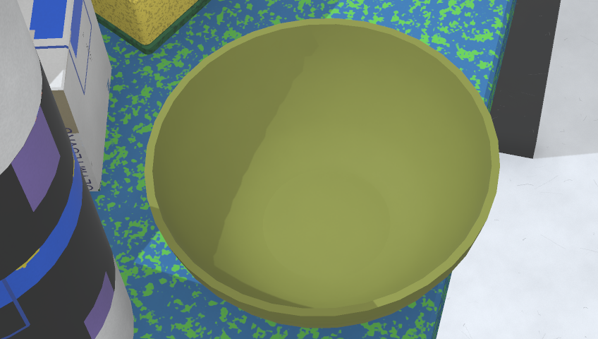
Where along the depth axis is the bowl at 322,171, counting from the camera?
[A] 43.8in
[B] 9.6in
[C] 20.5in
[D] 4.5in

[C]

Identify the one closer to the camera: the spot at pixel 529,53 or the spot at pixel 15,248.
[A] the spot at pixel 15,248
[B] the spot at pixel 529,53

[A]

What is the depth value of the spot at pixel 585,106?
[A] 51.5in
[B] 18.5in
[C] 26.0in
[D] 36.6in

[A]

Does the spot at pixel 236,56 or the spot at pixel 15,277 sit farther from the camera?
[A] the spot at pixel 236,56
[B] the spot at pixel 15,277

[A]

